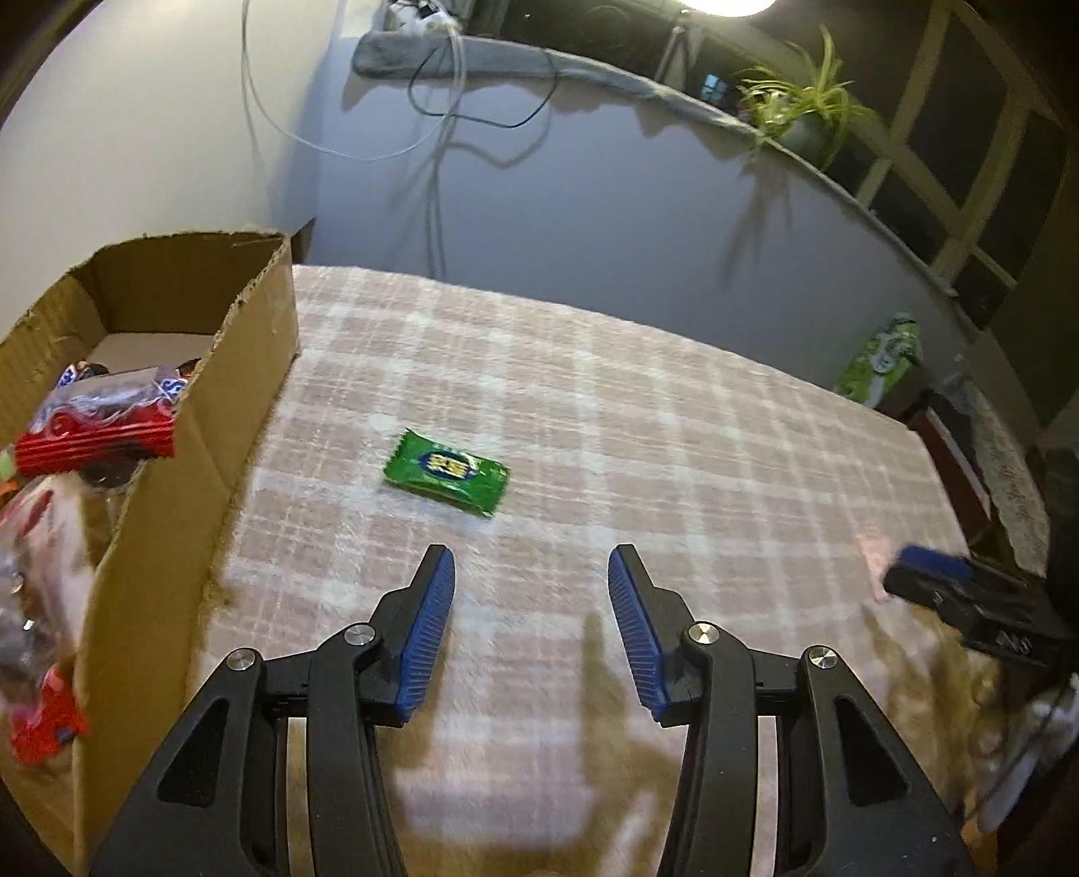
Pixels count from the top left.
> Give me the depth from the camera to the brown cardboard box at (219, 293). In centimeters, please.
I'd say 15.8 centimeters.
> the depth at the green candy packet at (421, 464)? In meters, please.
I'd estimate 0.159 meters.
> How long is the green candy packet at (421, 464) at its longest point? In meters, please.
Approximately 0.046 meters.
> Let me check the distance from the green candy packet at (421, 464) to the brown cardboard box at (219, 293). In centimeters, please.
It's about 14.5 centimeters.
